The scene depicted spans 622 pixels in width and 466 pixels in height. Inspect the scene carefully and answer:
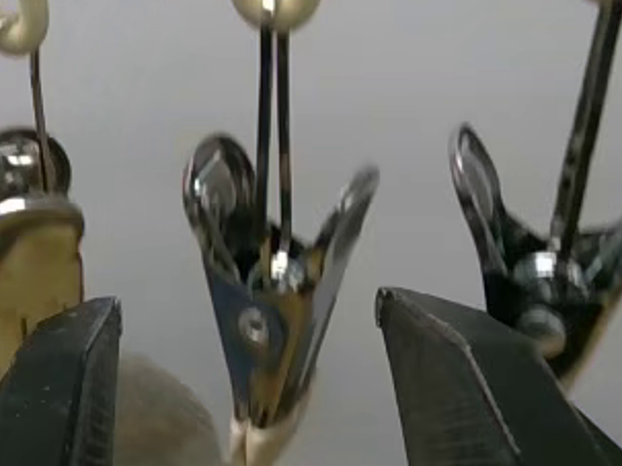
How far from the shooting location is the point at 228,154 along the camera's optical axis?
0.171 m

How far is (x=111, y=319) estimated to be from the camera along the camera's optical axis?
93 mm

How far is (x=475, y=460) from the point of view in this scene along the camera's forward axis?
7.9 centimetres

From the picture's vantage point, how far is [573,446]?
73mm

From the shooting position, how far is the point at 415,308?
9.9 centimetres

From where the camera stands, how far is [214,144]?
170 millimetres

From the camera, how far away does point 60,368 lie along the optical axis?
0.077 meters

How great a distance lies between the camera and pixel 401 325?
10.4cm

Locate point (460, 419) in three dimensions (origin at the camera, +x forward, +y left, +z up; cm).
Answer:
(8.3, -1.4, -1.8)

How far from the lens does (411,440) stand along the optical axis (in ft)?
0.330

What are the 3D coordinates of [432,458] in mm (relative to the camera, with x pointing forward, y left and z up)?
(91, -13, -25)
